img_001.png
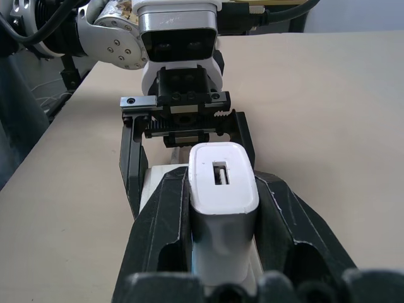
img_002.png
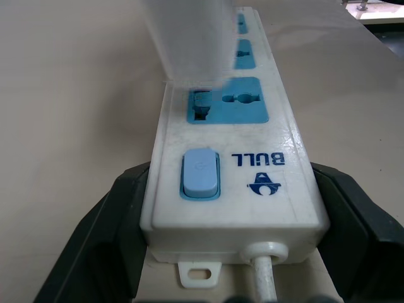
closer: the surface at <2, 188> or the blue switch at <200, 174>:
The blue switch at <200, 174>.
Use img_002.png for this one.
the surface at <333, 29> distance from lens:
224 millimetres.
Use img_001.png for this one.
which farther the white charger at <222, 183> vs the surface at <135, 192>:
The surface at <135, 192>.
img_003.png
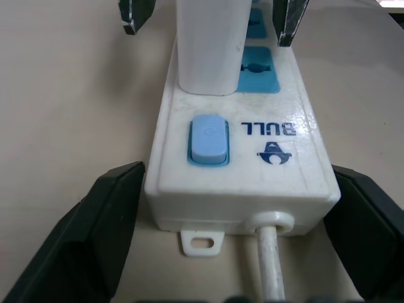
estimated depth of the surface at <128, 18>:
89 millimetres.
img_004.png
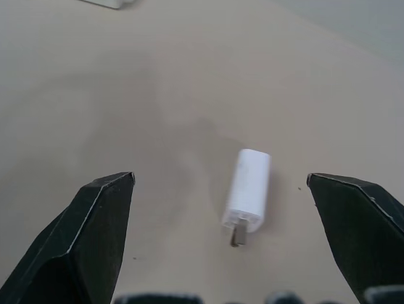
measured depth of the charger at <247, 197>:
173 millimetres.
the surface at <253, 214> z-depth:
168 millimetres.
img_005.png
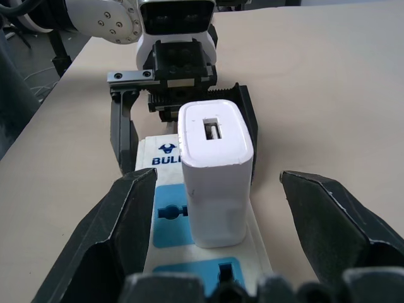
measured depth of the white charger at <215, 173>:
83 millimetres.
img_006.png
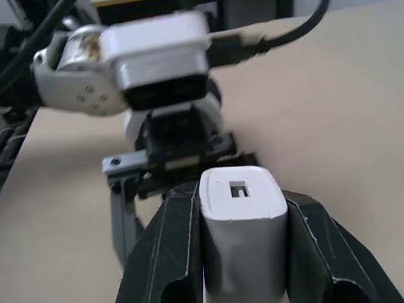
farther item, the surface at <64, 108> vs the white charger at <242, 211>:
The surface at <64, 108>.
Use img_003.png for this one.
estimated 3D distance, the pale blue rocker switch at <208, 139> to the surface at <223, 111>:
17 millimetres.
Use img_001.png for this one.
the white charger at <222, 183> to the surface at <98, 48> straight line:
215 millimetres.
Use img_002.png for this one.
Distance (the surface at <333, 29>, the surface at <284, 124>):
184 millimetres.
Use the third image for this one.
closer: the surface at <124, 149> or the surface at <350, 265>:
The surface at <350, 265>.
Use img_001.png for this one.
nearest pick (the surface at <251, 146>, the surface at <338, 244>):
The surface at <338, 244>.
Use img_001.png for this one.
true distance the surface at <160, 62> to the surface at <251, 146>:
80 millimetres.
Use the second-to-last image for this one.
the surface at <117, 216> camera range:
65 millimetres.
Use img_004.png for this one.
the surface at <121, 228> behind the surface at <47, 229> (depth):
24 millimetres.
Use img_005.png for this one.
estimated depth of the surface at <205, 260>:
100 millimetres.
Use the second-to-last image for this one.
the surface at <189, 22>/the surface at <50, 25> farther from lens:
The surface at <50, 25>.
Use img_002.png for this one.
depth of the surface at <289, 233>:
72 millimetres.
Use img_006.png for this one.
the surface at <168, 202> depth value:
77 millimetres.
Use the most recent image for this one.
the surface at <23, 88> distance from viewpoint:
255 millimetres.
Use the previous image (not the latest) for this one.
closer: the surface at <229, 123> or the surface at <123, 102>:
The surface at <229, 123>.
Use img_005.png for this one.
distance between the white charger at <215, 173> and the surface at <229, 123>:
25 millimetres.
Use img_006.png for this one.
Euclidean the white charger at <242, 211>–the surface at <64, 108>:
238 millimetres.
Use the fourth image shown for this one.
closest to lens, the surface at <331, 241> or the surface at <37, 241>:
The surface at <37, 241>.
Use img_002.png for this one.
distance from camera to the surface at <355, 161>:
124 millimetres.
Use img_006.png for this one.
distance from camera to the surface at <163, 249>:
62 millimetres.
